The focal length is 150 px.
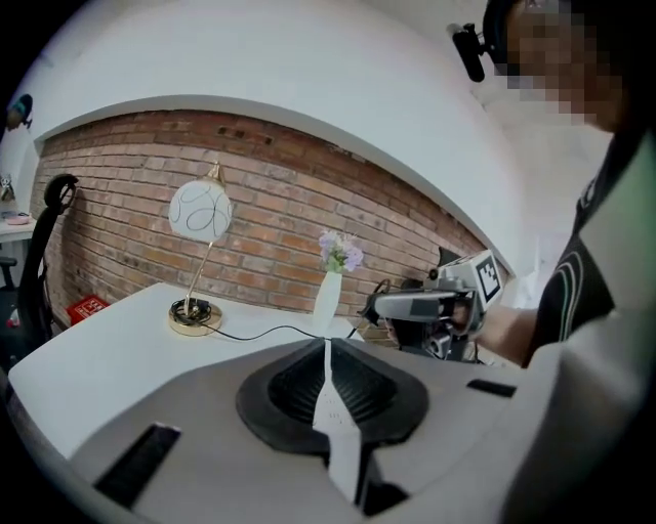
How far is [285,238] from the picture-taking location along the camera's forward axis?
0.568 metres

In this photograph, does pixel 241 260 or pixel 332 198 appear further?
pixel 332 198

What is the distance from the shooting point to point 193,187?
0.718ft

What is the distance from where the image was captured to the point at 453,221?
2.769ft

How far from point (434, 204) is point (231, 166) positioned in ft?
3.350

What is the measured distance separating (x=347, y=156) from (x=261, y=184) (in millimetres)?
377

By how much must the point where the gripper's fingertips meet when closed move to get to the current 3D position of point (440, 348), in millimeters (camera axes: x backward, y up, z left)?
(-52, -60, -139)

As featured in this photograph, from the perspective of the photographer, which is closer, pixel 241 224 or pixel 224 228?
pixel 224 228

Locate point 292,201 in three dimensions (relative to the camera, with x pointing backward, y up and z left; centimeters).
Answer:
(-55.4, 23.3, 13.4)

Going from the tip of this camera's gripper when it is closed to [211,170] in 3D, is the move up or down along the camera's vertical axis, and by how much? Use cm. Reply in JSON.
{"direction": "up", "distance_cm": 25.1}

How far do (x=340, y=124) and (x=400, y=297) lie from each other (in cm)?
56.6

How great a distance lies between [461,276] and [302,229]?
51.7 cm

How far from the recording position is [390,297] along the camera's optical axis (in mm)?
170

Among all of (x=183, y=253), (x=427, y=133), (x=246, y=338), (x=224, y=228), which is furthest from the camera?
(x=427, y=133)

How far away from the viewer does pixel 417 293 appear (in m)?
0.169

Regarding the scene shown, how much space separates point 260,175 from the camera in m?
0.504

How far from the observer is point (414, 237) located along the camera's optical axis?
0.752 meters

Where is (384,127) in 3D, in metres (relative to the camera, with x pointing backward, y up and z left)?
(-0.464, 0.523, -0.219)

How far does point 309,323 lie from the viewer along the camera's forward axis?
552 millimetres

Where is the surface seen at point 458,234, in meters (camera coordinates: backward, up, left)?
(-0.881, 0.194, -0.906)

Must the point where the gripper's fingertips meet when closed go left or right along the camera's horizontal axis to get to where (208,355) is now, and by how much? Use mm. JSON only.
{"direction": "left", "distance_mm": 270}

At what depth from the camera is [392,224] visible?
697mm

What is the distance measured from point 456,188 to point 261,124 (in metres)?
0.959

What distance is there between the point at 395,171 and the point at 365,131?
0.718ft

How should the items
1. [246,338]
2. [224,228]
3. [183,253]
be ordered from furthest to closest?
[183,253] → [246,338] → [224,228]

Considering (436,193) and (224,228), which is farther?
(436,193)

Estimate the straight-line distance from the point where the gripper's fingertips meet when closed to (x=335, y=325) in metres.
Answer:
0.524
